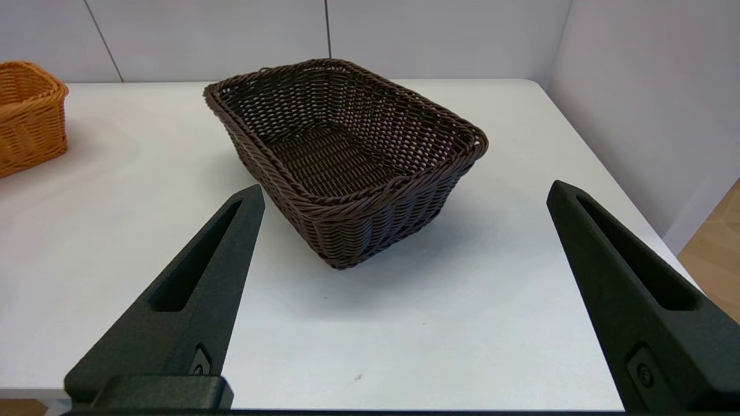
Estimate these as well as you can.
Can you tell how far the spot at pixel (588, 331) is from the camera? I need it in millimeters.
Depth: 300 mm.

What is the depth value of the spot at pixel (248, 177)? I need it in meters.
It's 0.485 m away.

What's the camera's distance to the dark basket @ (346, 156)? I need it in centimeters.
It's 48.9 cm away.

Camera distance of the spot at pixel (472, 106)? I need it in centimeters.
63.6 cm.

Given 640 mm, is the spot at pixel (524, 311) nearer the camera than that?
Yep

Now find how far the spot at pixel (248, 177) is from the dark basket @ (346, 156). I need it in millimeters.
Roughly 130 mm in a straight line.

